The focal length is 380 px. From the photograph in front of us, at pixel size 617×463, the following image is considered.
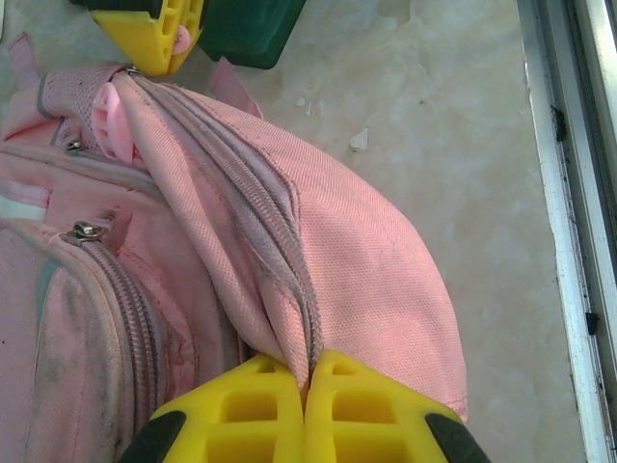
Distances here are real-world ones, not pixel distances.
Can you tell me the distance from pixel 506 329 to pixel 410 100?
0.149m

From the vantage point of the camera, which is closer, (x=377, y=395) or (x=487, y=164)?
(x=377, y=395)

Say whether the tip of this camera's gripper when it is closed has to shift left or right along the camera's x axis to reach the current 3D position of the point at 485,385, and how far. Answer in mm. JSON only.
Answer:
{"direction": "right", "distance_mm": 91}

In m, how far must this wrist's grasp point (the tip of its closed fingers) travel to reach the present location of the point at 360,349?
0.016

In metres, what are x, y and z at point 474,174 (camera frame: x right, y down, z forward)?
(0.100, -0.035, 0.218)

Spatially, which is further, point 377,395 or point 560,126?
point 560,126

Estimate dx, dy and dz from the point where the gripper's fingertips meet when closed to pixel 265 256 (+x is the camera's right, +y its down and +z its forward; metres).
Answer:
(-0.010, -0.029, 0.004)

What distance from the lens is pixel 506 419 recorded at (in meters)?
0.182

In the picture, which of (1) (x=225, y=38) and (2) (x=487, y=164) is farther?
(1) (x=225, y=38)

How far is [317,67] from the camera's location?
27.7 centimetres

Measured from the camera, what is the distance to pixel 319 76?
274 mm

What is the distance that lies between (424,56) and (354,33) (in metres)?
0.057

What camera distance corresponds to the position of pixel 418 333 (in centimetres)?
11.1

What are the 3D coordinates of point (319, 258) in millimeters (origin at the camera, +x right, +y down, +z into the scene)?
(5, 7, 102)

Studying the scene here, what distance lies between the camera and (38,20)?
0.431 meters

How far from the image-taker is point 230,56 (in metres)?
0.295

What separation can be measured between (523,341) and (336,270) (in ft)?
0.458

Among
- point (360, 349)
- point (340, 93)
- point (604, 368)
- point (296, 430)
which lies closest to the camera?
point (296, 430)

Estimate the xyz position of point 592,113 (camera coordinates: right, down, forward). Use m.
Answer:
(0.161, -0.067, 0.208)

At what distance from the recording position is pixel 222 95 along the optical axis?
29.6cm

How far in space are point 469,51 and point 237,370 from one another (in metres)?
0.247

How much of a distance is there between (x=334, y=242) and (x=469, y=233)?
0.136m

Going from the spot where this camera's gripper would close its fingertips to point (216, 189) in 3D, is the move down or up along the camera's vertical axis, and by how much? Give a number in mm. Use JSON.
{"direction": "up", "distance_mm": 48}

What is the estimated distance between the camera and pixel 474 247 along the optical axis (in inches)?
8.18

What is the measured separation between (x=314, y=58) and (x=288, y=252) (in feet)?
0.746

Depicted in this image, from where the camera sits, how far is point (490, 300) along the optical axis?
0.650 ft

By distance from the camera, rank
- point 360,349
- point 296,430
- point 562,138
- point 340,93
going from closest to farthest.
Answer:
1. point 296,430
2. point 360,349
3. point 562,138
4. point 340,93
